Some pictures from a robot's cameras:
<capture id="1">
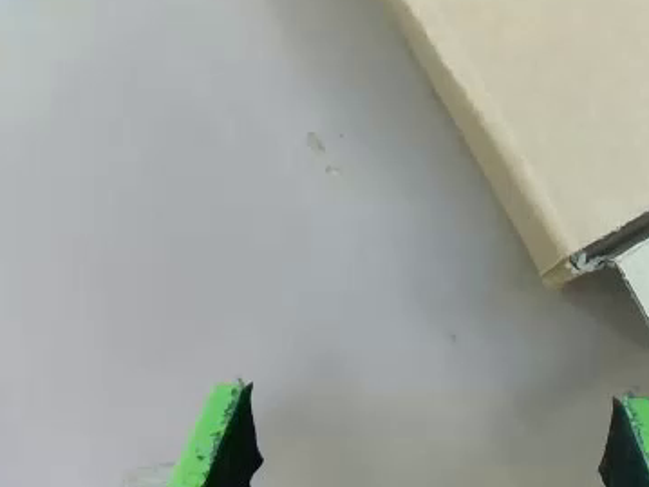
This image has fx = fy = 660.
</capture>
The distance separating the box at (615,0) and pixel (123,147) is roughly 21.4 centimeters.
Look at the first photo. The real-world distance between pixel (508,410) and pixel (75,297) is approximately 18.7 centimeters.
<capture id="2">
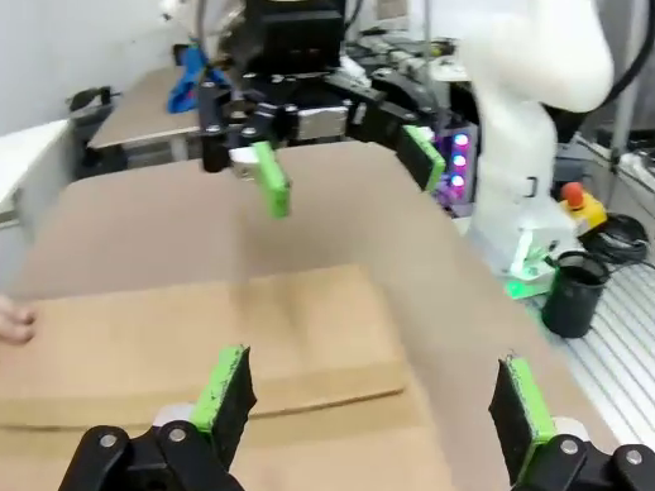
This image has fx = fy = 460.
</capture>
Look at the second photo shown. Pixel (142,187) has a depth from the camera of 71.7 centimeters.
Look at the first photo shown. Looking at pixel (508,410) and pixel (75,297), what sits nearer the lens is pixel (508,410).
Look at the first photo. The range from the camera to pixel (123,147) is 27.7 centimeters.
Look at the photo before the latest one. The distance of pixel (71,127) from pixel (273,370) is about 14.5 centimeters.
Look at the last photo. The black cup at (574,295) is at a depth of 55.9 centimeters.
